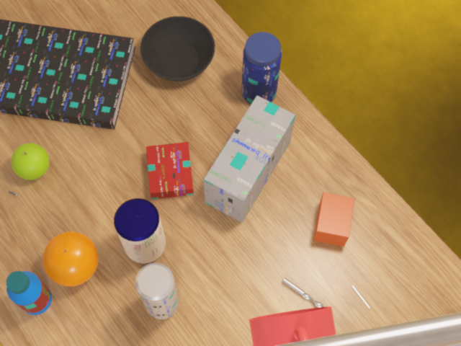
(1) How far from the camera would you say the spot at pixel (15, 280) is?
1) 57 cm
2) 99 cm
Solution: 2)
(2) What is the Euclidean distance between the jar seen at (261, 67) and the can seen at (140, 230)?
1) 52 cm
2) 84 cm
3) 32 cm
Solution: 3)
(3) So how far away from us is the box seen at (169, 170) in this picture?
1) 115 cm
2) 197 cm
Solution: 1)
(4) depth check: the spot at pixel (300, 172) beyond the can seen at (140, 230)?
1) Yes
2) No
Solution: 1)
